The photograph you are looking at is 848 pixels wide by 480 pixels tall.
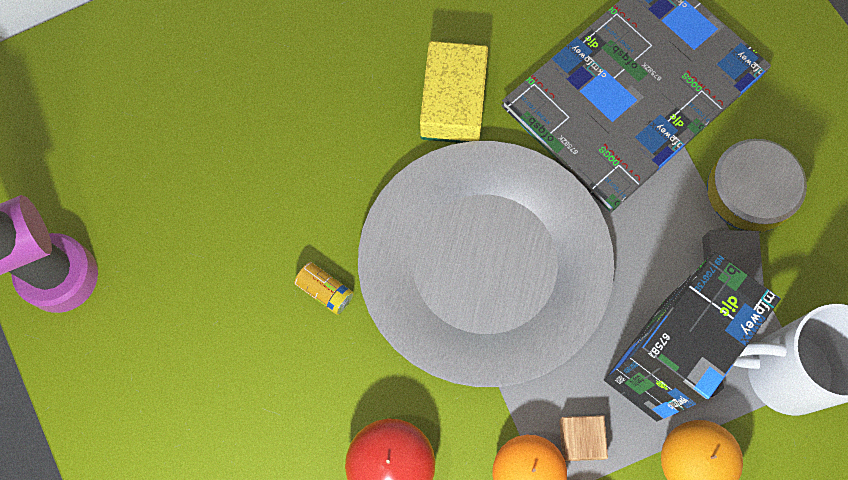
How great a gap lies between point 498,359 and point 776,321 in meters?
0.262

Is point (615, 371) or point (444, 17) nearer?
point (615, 371)

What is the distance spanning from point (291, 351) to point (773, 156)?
0.485 metres

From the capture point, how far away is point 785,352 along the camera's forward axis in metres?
0.741

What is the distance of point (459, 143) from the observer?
0.882m

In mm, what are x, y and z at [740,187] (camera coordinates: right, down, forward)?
(294, -49, 846)

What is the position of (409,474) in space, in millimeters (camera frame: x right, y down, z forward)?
(-12, 191, 744)

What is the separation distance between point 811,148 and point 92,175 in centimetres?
70.7

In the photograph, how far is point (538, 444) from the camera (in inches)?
30.10

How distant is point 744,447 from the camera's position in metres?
0.812

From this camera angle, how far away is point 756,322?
67.7 centimetres

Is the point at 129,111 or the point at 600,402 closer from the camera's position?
the point at 600,402

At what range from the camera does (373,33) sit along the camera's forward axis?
93.9 cm

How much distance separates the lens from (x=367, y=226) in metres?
0.859

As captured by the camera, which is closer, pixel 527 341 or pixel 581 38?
pixel 527 341

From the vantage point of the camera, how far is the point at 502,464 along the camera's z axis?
762 millimetres

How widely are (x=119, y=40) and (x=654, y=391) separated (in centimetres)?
63.1
